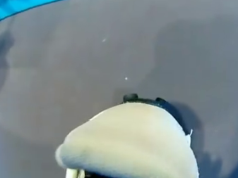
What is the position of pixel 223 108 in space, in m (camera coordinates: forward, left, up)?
(0.132, -0.113, -0.022)

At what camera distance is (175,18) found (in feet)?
0.564

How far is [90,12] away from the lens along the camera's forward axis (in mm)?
203

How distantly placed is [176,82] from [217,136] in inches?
2.93

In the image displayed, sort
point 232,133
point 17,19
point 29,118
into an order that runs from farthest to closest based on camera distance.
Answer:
1. point 17,19
2. point 29,118
3. point 232,133

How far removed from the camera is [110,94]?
16.2 cm

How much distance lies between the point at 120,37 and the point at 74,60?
0.217ft

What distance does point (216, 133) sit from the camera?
127 mm

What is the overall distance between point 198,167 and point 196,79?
9.6cm

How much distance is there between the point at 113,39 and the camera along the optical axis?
181 millimetres

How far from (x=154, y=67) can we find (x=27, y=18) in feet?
0.901

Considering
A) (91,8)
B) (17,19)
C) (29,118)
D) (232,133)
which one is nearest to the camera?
(232,133)

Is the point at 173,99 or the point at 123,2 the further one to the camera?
the point at 123,2

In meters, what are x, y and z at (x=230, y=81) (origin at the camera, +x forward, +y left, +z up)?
(0.137, -0.128, 0.007)

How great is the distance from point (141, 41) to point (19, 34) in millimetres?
242

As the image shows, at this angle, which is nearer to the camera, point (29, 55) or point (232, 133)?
point (232, 133)

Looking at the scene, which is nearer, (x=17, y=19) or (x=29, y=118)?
(x=29, y=118)

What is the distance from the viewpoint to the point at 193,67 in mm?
150

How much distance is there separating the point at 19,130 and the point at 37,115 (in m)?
0.046

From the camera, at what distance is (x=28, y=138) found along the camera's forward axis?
6.72 inches

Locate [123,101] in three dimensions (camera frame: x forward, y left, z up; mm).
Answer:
(149, -5, -12)

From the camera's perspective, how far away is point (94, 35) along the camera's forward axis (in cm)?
18.9

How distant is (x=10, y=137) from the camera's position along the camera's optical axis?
0.584 ft
